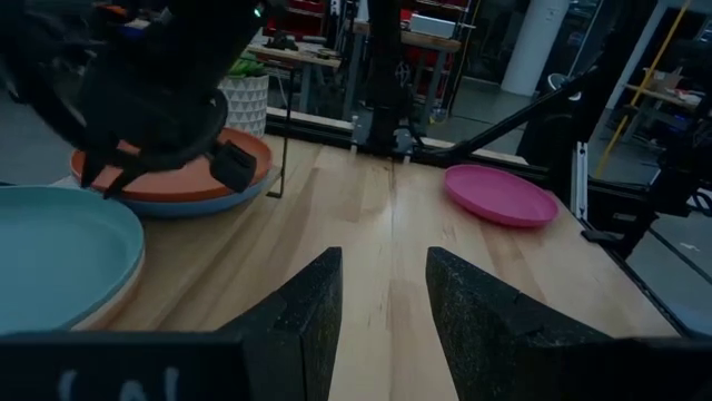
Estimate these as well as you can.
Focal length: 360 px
What distance along the pointing axis separates the jaws from the teal plate at pixel (x=70, y=232) in centimeters? 18.9 centimetres
Checking alignment with the teal plate at pixel (x=70, y=232): does the arm go left or right? Left
What is the lateral distance, with direction, from the gripper tips to the blue plate at pixel (x=151, y=209) in centimeters? Left: 20.8 centimetres
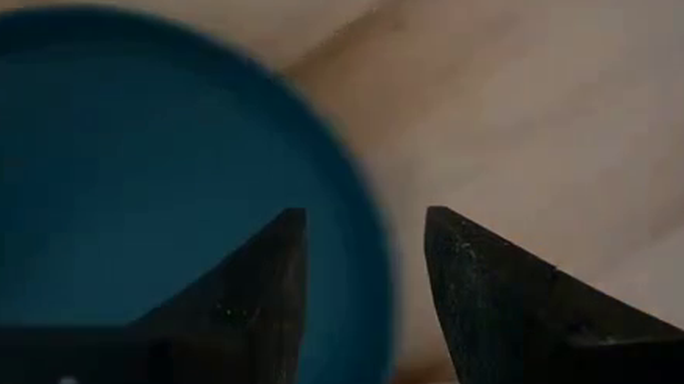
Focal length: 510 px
What distance along the pointing axis separates the jaws from the blue plate at pixel (x=75, y=149) in centimeters? 6.9 centimetres
Checking alignment with the blue plate at pixel (x=75, y=149): does the arm go left or right? Left
